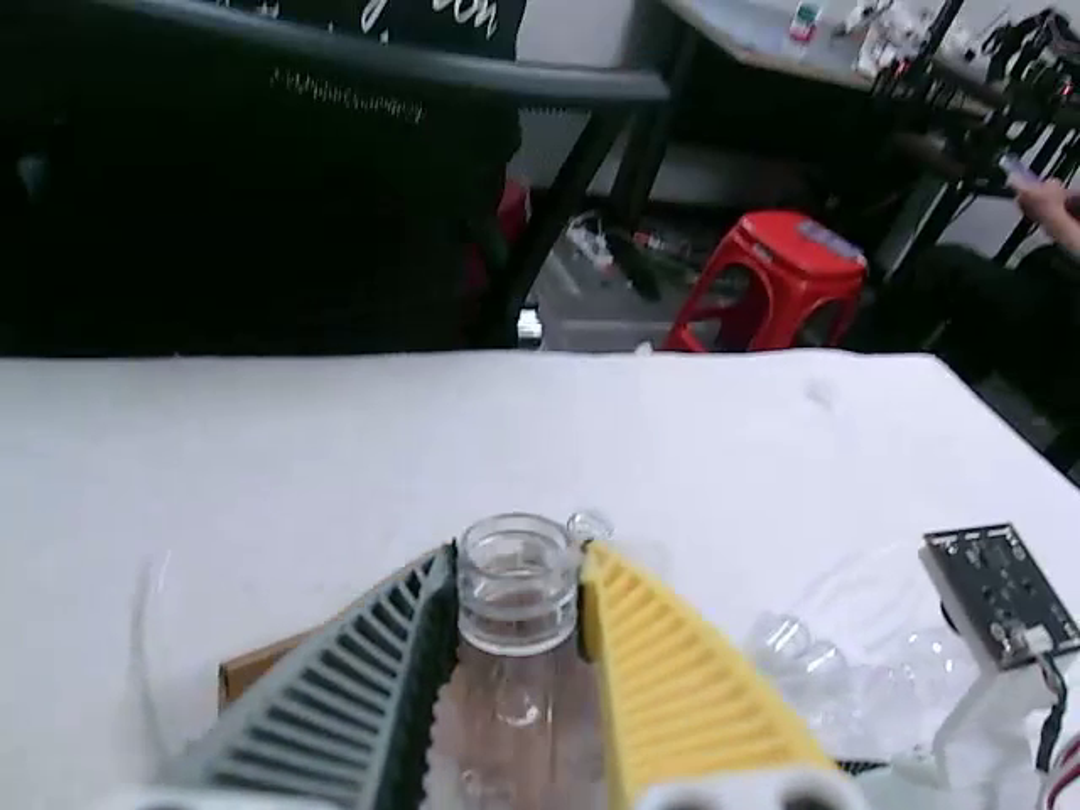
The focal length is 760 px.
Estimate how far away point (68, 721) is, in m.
0.291
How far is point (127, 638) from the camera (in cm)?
31.8
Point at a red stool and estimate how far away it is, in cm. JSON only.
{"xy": [804, 274], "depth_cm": 141.2}
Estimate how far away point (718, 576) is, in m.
0.411
